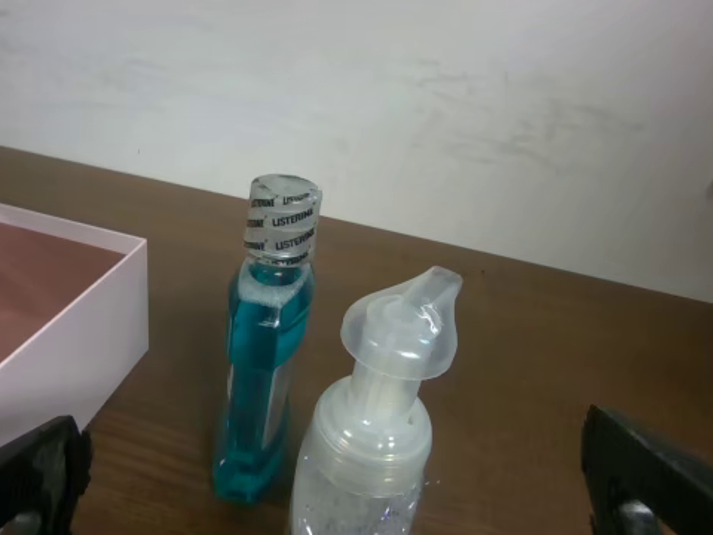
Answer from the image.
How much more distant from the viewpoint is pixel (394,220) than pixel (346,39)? 9.4 centimetres
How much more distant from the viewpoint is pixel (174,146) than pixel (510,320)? 10.4 centimetres
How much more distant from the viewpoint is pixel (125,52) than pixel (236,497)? 29.9 centimetres
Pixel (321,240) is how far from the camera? 56.5 centimetres
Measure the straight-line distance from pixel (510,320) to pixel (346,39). 34.5 centimetres
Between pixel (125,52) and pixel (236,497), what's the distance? 52.9 centimetres
